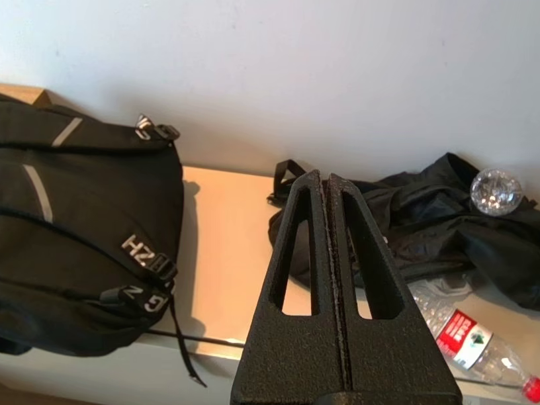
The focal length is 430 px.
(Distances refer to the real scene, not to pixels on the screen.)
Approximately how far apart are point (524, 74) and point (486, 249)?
251 millimetres

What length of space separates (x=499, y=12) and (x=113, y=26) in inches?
20.97

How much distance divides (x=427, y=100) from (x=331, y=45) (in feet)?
0.56

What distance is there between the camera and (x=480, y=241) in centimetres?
58.1

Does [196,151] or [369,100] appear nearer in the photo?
[369,100]

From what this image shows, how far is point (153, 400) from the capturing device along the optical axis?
3.007ft

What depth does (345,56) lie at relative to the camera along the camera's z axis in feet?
2.00

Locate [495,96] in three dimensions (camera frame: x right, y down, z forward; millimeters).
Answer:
(333, -157, 615)

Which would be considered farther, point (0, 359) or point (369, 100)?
point (0, 359)

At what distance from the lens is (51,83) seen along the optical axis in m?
0.75

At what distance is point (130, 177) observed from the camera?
0.59 metres

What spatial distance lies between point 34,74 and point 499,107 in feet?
2.47

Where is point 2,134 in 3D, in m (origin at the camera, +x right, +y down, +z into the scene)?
(-0.322, -0.083, 0.530)

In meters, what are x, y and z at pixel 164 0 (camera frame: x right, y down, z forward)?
(-0.144, -0.278, 0.593)

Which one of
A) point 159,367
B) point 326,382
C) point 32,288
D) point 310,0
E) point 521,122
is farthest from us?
point 159,367

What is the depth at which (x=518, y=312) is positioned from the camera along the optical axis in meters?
0.66

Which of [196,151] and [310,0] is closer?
[310,0]

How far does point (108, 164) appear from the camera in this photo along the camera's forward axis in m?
0.58

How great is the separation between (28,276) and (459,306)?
1.963 feet

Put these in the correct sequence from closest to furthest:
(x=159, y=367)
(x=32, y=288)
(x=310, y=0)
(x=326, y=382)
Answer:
1. (x=326, y=382)
2. (x=32, y=288)
3. (x=310, y=0)
4. (x=159, y=367)

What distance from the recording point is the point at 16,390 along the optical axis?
108.9 centimetres

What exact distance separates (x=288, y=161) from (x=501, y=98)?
35.7 centimetres

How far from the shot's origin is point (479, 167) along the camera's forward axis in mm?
724
